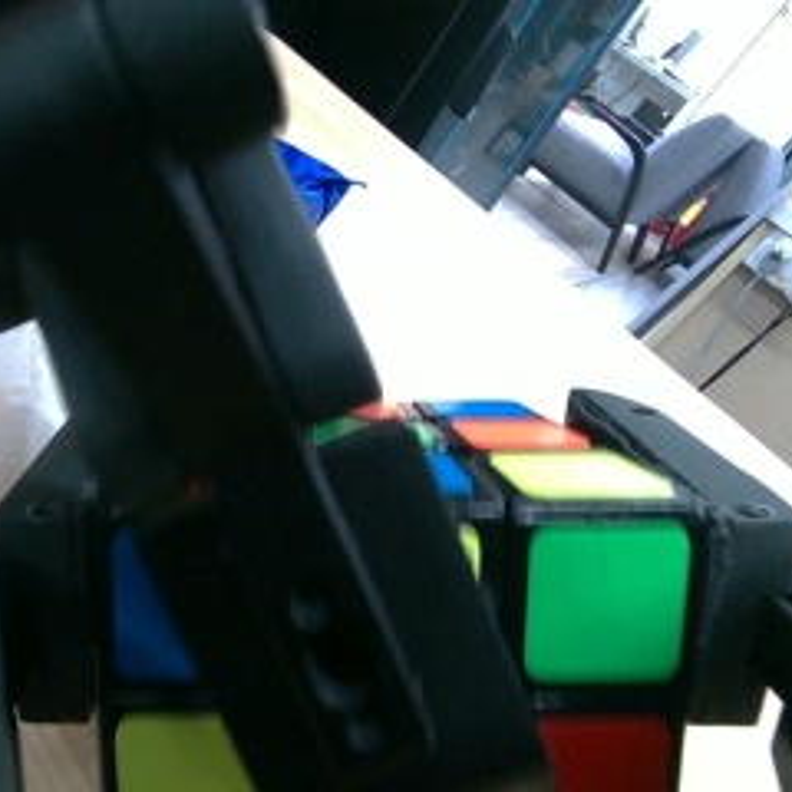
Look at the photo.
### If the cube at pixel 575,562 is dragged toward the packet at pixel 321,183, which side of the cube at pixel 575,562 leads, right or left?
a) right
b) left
b)

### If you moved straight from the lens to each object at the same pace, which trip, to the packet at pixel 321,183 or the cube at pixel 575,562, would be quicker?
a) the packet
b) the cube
b)

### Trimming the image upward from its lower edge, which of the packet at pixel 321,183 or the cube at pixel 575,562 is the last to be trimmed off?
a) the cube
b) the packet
b)

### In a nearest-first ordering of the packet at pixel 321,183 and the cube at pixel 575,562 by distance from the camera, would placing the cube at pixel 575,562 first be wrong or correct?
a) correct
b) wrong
a)

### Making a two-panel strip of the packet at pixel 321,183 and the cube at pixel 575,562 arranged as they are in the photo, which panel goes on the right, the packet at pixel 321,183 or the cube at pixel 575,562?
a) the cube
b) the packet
a)

